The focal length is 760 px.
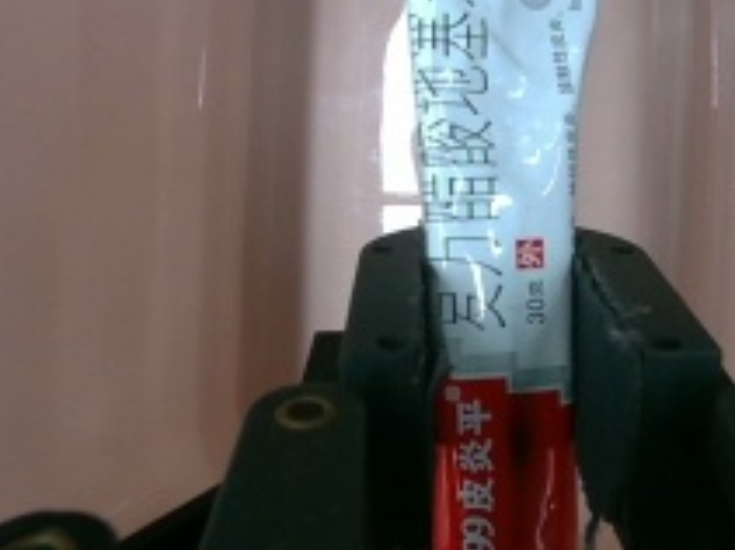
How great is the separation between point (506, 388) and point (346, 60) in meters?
0.190

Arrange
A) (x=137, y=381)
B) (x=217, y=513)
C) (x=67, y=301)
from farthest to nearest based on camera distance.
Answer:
(x=137, y=381) > (x=67, y=301) > (x=217, y=513)

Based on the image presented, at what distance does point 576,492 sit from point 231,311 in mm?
184

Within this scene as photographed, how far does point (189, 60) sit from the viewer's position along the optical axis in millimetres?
228

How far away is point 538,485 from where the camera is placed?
8.1 centimetres

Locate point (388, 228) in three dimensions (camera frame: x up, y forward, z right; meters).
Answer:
(0.016, 0.248, 0.007)

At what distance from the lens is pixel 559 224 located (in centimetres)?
7.8

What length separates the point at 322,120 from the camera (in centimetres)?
25.1

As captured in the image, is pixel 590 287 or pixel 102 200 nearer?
pixel 590 287

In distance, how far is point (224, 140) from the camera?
24.7cm

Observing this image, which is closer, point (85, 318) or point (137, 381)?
point (85, 318)

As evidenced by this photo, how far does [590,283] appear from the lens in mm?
77

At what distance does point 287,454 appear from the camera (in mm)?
63

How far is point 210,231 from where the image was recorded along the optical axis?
0.243 m

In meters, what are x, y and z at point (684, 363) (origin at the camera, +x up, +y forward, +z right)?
(-0.008, 0.066, 0.028)

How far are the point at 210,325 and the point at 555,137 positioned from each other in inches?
7.22

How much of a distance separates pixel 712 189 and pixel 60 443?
0.189 m

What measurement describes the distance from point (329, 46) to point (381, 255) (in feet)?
0.595

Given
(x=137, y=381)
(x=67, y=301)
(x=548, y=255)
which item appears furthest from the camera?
(x=137, y=381)

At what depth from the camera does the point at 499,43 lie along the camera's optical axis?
77mm

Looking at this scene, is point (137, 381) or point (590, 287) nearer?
point (590, 287)

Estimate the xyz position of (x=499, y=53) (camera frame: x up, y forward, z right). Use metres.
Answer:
(0.023, 0.077, 0.014)

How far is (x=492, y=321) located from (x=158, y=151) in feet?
0.528
